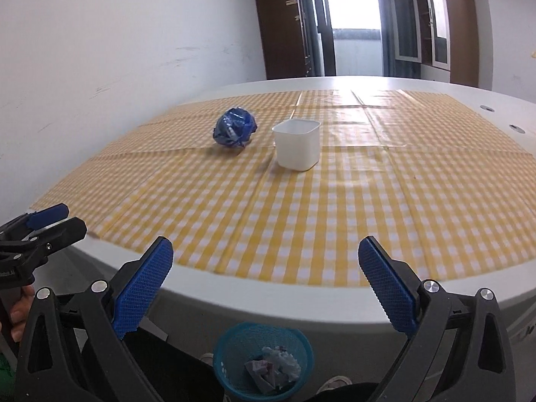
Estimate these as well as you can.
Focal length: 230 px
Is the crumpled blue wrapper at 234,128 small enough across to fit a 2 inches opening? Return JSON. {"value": false}
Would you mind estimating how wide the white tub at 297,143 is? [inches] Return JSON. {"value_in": 2.6}
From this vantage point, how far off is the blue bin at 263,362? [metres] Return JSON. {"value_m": 0.553}
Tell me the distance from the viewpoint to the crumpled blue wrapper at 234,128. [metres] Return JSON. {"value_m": 0.395}
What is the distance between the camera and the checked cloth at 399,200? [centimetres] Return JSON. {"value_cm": 23.7}
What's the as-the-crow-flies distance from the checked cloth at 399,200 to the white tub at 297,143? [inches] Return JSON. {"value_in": 6.0}
